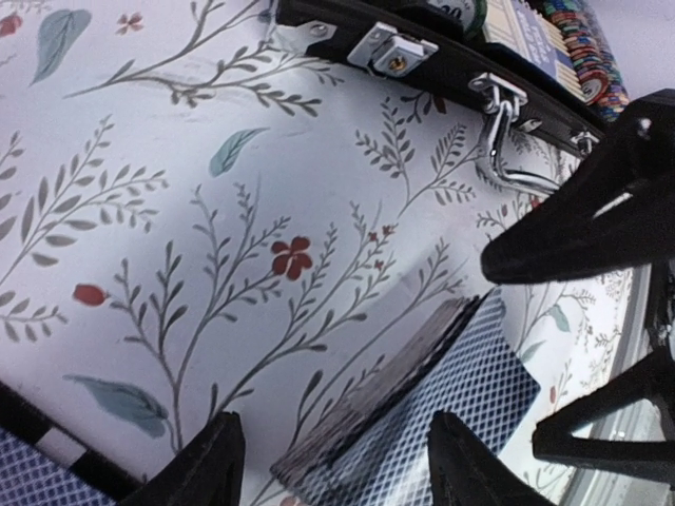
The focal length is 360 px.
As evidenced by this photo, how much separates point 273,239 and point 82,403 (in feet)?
0.251

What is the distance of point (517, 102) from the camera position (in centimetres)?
13.8

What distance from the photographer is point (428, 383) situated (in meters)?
0.111

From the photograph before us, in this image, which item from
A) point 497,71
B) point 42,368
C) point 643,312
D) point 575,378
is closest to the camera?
point 42,368

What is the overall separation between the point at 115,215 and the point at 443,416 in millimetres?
107

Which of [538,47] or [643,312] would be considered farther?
[643,312]

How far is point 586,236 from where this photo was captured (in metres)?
0.065

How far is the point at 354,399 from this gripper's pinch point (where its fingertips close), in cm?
2.2

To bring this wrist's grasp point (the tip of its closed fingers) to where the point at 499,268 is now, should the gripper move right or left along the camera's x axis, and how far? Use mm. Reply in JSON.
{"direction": "right", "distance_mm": 40}

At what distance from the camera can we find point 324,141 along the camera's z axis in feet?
0.402

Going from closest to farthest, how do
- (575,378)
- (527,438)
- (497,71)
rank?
1. (497,71)
2. (527,438)
3. (575,378)

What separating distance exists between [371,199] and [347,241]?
1.9 centimetres

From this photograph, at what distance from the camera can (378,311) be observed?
0.123 metres

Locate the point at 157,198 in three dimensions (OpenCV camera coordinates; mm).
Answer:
(-52, -15, 96)

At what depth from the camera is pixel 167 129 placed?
3.89 inches

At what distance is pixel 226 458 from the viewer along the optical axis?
0.259 feet

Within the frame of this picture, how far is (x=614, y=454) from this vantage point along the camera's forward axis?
8.8 centimetres

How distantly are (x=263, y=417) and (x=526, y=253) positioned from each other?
0.286 feet

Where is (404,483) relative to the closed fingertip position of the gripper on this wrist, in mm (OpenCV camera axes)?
(22, 24, 4)

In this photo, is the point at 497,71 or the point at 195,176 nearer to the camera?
the point at 195,176

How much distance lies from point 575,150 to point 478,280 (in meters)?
0.138

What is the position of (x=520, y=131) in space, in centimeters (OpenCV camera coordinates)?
(10.7, -6.8, 18.1)

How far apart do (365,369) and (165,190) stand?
3.40 inches

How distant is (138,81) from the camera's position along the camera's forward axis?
0.096 meters

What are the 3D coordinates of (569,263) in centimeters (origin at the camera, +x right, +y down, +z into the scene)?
(5.2, 0.3, 6.9)

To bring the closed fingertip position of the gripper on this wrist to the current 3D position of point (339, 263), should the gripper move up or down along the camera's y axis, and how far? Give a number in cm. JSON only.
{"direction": "up", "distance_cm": 4.7}

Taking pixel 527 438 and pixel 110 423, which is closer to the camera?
pixel 110 423
